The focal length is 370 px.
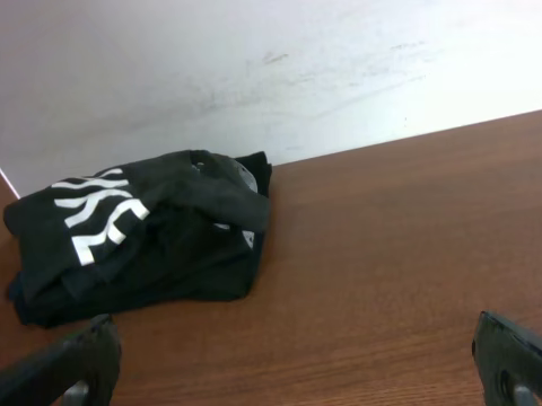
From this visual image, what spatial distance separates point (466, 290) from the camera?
30.2 centimetres

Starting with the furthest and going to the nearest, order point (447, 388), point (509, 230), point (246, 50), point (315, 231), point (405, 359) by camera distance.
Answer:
point (246, 50) → point (315, 231) → point (509, 230) → point (405, 359) → point (447, 388)

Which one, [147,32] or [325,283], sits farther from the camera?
[147,32]

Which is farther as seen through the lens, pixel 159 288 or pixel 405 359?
pixel 159 288

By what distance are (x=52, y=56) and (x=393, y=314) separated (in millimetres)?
619

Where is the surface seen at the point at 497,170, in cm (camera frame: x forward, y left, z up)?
(44.7, -29.1, 4.1)

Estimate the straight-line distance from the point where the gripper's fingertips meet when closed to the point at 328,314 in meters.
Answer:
0.24

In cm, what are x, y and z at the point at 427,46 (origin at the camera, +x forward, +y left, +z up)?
(53.2, -23.5, 23.5)

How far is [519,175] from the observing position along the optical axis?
0.43 metres

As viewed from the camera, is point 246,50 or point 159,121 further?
point 159,121

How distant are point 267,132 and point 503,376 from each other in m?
0.57

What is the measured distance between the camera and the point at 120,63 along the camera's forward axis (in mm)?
587

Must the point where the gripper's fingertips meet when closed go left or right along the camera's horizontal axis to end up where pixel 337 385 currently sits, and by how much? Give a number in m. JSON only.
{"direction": "right", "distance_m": 0.042}

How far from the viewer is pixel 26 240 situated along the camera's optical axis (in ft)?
1.31

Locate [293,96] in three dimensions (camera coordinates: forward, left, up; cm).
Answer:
(58.7, -3.6, 17.1)

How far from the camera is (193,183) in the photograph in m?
0.42

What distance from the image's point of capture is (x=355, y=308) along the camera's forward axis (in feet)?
1.05

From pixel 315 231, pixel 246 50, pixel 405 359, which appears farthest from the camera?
pixel 246 50

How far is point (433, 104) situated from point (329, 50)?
190 mm

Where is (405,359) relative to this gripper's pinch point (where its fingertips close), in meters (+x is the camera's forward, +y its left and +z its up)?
(0.170, -0.094, -0.083)

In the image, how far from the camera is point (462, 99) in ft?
1.86

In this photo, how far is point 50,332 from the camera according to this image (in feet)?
1.35

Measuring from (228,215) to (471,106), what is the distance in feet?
1.46

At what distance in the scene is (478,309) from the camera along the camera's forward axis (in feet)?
0.93

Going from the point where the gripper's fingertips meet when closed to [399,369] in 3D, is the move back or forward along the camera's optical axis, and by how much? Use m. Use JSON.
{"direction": "forward", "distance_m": 0.164}

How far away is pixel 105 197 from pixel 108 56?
0.29 meters

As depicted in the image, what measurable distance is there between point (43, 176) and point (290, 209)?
0.49 m
